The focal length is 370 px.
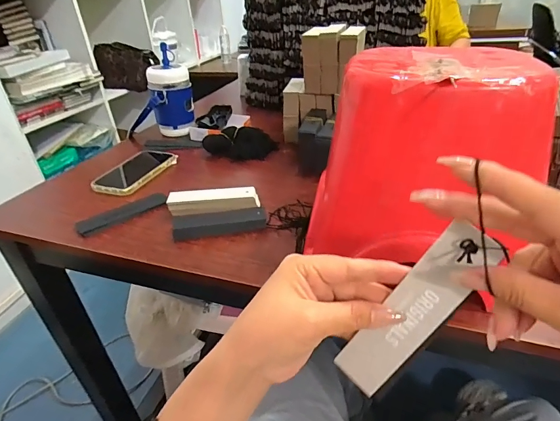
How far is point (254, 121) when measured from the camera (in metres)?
1.051

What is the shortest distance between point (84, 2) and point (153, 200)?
1.705 m

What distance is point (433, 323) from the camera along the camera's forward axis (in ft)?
0.703

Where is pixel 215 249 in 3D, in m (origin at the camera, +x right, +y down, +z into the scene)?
(-0.084, 0.051, 0.483)

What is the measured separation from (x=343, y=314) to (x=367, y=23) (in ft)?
2.689

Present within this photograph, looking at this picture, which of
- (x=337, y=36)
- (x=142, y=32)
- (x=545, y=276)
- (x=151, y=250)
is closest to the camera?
(x=545, y=276)

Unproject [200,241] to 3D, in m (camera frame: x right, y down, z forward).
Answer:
(-0.108, 0.042, 0.503)

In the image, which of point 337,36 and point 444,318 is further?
point 337,36

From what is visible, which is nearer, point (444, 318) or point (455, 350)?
point (444, 318)

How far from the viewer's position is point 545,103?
30.3cm

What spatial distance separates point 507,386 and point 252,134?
1099 mm

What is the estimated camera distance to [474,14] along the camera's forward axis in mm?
2067

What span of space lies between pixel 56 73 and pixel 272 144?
1227 mm

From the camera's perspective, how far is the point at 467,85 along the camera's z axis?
0.296 m

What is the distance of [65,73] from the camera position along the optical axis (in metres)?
1.555

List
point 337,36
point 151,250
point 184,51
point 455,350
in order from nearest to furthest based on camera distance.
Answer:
point 151,250 → point 337,36 → point 455,350 → point 184,51

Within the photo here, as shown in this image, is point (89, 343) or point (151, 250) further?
point (89, 343)

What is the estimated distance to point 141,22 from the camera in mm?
2026

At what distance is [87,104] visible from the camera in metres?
1.700

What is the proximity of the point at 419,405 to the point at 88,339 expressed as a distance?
2.669 ft

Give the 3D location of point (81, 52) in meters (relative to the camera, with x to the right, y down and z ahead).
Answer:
(-0.869, -0.691, 1.629)

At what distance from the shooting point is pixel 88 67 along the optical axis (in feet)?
5.386

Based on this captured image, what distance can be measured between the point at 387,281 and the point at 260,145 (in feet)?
1.903
